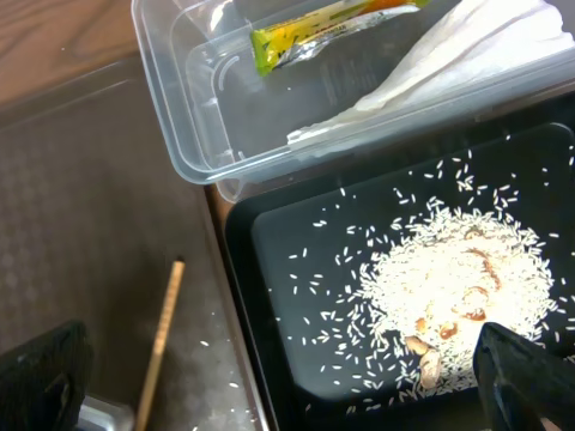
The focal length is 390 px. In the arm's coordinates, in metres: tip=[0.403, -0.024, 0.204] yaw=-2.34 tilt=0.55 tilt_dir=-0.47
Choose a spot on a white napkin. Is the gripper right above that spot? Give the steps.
White napkin: at (492, 35)
Going straight down, the gripper lands at: (327, 284)
Gap right in the image: about 0.120 m
Gap up in the image: about 0.178 m
Image right, in the arm's axes = (cos(yaw), sin(yaw)) = (cos(-2.34), sin(-2.34)) = (-0.696, -0.718)
Image up, in the arm's axes = (-sin(yaw), cos(yaw)) = (0.718, -0.696)
Move = gap right * image right + gap up * image up = 0.120 * (-0.696, -0.718) + 0.178 * (0.718, -0.696) = (0.044, -0.210) m
New position = tip + move = (0.403, -0.024) + (0.044, -0.210) = (0.447, -0.234) m
Distance to move = sqrt(0.044^2 + (-0.210)^2) = 0.215 m
Lined up (within 0.02 m)? 0.215 >= 0.02, so no
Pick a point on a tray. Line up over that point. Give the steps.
Tray: at (516, 149)
Going straight down, the gripper lands at: (327, 284)
Gap right in the image: about 0.139 m
Gap up in the image: about 0.101 m
Image right, in the arm's axes = (cos(yaw), sin(yaw)) = (cos(-2.34), sin(-2.34)) = (-0.696, -0.718)
Image up, in the arm's axes = (-sin(yaw), cos(yaw)) = (0.718, -0.696)
Move = gap right * image right + gap up * image up = 0.139 * (-0.696, -0.718) + 0.101 * (0.718, -0.696) = (-0.024, -0.170) m
New position = tip + move = (0.403, -0.024) + (-0.024, -0.170) = (0.379, -0.194) m
Distance to move = sqrt((-0.024)^2 + (-0.170)^2) = 0.172 m
Lined up before moving (within 0.02 m)? 0.172 >= 0.02, so no
